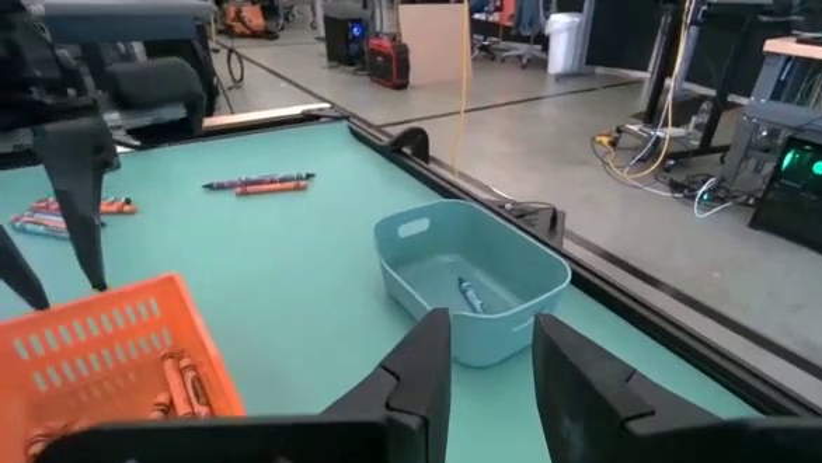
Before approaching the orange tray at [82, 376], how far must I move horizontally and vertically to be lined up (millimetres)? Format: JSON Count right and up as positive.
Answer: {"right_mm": -256, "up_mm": -124}
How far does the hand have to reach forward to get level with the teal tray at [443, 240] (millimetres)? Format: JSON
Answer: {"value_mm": 311}
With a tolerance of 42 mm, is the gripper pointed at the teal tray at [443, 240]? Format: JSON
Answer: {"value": false}
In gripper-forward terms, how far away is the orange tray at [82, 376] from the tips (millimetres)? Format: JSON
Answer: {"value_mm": 152}
